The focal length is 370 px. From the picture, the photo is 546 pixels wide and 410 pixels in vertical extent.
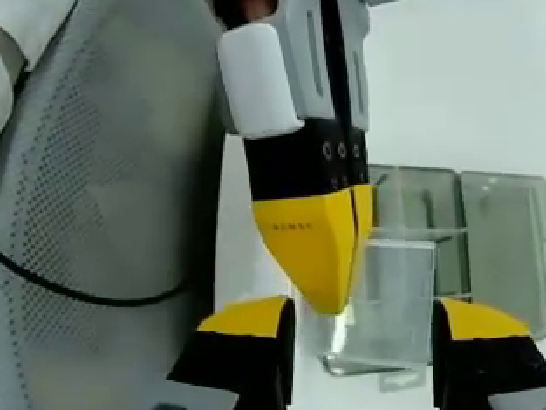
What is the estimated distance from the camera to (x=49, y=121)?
0.180 metres

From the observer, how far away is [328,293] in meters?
0.118

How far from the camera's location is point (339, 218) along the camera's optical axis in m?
0.110

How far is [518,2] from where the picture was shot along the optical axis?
1.303 ft

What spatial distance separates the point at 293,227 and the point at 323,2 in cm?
8.6

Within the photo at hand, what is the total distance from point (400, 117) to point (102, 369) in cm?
32.7

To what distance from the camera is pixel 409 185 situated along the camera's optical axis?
0.296 m

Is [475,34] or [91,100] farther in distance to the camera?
[475,34]

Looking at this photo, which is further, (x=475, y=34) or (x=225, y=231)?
(x=475, y=34)

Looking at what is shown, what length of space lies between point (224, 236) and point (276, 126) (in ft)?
0.697

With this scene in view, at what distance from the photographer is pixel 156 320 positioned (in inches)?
9.59

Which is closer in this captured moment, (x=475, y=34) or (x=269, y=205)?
(x=269, y=205)

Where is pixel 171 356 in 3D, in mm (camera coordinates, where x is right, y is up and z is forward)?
(-78, -111, 248)

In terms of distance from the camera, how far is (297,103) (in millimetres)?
96

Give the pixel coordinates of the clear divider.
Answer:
[391, 287]

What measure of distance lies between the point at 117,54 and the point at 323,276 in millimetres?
195

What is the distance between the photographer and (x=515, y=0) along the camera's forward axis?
397 millimetres

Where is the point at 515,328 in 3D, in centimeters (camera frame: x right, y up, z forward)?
(5.8, -3.4, 7.5)
